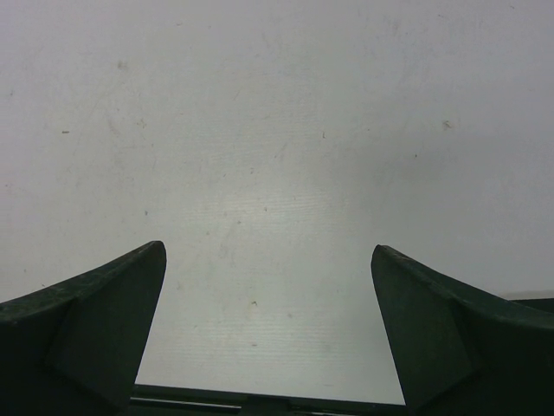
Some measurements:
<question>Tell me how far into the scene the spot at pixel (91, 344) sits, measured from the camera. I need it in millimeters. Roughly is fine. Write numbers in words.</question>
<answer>eighty-eight millimetres</answer>
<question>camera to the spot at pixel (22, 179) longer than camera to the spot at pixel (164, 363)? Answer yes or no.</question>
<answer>yes</answer>
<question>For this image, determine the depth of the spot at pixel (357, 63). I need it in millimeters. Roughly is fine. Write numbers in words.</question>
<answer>four hundred twenty-seven millimetres</answer>
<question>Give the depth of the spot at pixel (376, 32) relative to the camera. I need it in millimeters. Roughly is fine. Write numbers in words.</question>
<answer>four hundred twenty-seven millimetres</answer>
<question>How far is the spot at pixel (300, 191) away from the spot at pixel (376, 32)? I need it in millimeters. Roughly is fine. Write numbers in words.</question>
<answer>two hundred twenty-four millimetres</answer>
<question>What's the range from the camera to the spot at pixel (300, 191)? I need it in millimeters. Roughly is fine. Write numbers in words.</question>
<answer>four hundred twenty-two millimetres</answer>
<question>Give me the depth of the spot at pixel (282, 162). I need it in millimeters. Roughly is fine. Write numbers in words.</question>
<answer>four hundred thirty-one millimetres</answer>
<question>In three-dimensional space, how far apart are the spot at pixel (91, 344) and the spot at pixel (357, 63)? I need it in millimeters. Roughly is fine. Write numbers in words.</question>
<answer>four hundred twenty-nine millimetres</answer>
